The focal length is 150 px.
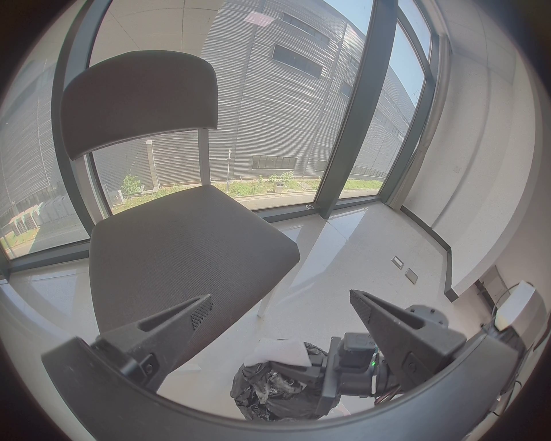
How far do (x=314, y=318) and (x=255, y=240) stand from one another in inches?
21.56

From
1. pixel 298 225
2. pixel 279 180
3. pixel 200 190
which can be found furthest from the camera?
pixel 298 225

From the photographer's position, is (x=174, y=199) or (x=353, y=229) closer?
(x=174, y=199)

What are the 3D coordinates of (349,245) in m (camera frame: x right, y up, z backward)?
(0.555, -0.181, -1.045)

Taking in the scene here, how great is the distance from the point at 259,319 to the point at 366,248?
954 millimetres

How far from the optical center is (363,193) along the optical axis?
174.5 cm

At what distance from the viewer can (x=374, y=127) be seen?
1057 millimetres

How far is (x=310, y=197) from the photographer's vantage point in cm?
124.6

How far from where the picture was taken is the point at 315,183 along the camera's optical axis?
1.17 meters

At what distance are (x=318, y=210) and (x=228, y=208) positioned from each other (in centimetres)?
101.2

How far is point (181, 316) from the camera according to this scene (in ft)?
0.20

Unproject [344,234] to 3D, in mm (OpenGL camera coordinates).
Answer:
(555, -106, -1139)

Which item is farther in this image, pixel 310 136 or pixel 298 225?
pixel 298 225

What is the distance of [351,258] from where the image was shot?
0.94 metres

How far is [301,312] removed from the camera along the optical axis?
0.61 meters

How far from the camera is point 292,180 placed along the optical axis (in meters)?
1.02

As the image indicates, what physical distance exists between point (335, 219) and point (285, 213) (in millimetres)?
510

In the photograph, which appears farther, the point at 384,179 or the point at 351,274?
the point at 384,179

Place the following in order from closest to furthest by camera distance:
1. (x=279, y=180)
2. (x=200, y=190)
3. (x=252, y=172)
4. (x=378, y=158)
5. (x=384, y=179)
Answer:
(x=200, y=190), (x=252, y=172), (x=279, y=180), (x=378, y=158), (x=384, y=179)

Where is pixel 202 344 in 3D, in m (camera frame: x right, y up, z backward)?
(-0.094, -0.158, -0.144)

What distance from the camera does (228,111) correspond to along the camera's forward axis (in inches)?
21.81

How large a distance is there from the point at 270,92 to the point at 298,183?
0.63 meters

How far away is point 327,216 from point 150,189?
1.24 meters
